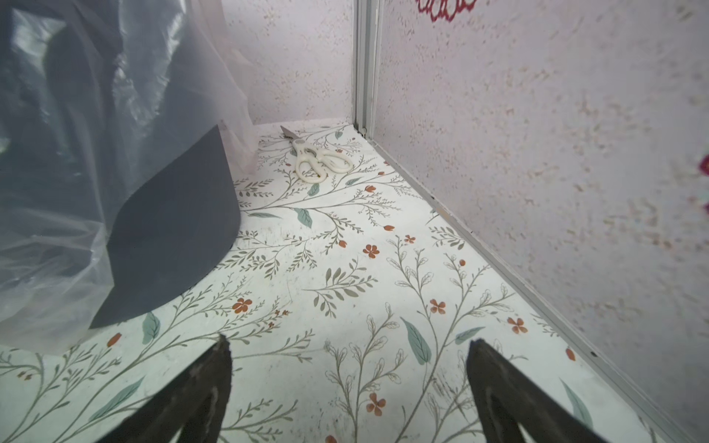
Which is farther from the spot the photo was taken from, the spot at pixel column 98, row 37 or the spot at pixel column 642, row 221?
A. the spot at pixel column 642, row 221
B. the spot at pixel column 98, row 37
A. the spot at pixel column 642, row 221
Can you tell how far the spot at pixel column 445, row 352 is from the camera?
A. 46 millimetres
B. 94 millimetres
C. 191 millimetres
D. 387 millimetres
C. 191 millimetres
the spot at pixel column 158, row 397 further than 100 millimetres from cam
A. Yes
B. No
B. No
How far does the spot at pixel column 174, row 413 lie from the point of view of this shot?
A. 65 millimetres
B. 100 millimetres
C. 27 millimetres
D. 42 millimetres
A. 65 millimetres
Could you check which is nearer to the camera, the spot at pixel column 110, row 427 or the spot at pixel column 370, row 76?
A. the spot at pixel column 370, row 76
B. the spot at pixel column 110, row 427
B. the spot at pixel column 110, row 427
